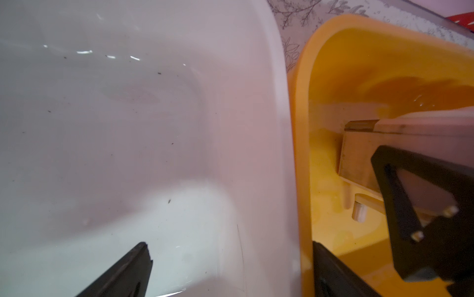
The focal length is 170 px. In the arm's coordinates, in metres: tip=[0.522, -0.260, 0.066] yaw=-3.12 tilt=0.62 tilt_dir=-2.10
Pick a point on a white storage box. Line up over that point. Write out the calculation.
White storage box: at (128, 128)
Where the gripper would land: (212, 220)
Error right in the image ≈ -0.062 m
Error up in the image ≈ 0.067 m
Image right, in the arm's axes = (cos(yaw), sin(yaw)) = (cos(-3.12), sin(-3.12)) = (-1.000, -0.022)
Image up, in the arm's axes = (-sin(yaw), cos(yaw)) = (0.022, -1.000)
Move = error right × image right + error up × image up = -0.062 × (-1.000, -0.022) + 0.067 × (0.022, -1.000) = (0.063, -0.066) m
New position = tip + move = (0.522, -0.260) + (0.063, -0.066) = (0.585, -0.326) m
Distance to move = √(0.063² + (-0.066)²) = 0.091 m
Lined up before the move (within 0.02 m)? 0.091 ≥ 0.02, so no
